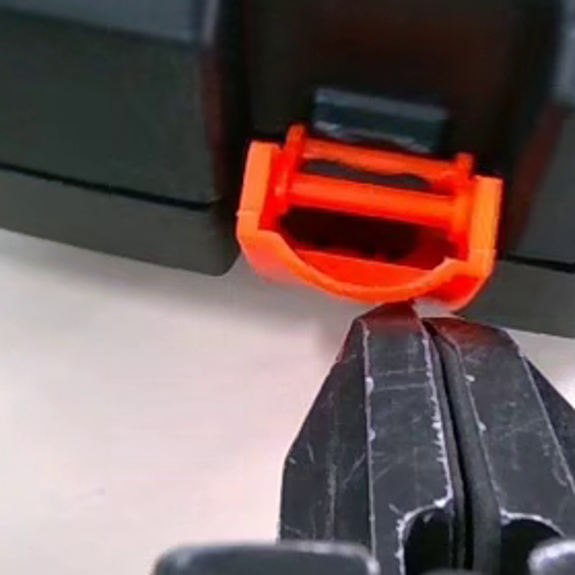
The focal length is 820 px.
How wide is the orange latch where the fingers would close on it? 1.5cm
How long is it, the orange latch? 2.5cm
